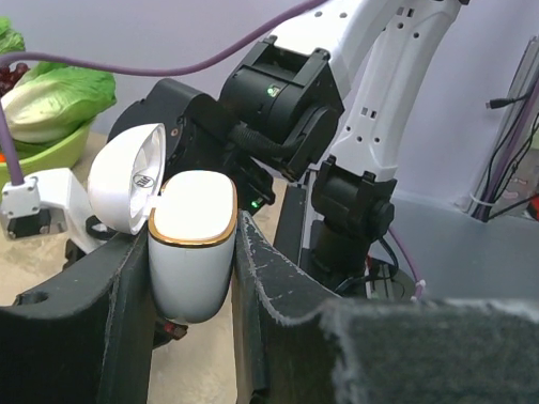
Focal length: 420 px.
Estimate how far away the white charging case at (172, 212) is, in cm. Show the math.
True size: about 5.4 cm
Edges: (121, 134), (226, 293)
Apparent size = sqrt((226 - 121)^2 + (293 - 134)^2) = 191 px
Depth = focal length * true size / apparent size = 420 * 5.4 / 191 = 11.9 cm
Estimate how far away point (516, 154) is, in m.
0.68
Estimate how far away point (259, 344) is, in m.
0.06
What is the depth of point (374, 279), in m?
0.51
